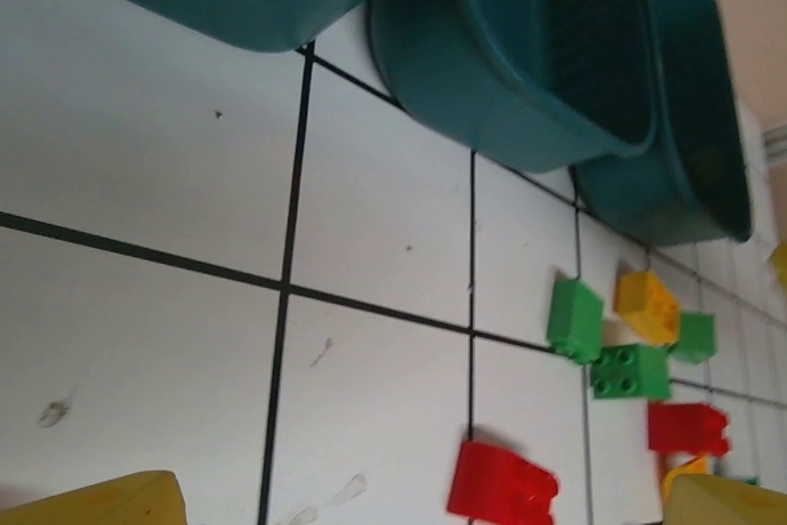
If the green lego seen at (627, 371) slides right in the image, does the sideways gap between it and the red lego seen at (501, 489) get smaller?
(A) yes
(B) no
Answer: (B)
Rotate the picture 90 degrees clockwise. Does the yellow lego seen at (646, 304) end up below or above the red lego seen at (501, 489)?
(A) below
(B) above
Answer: (A)
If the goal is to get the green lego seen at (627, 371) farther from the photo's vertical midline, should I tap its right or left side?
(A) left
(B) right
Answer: (A)
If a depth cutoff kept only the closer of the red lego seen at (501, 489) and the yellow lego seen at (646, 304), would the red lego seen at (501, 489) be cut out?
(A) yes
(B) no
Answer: (B)
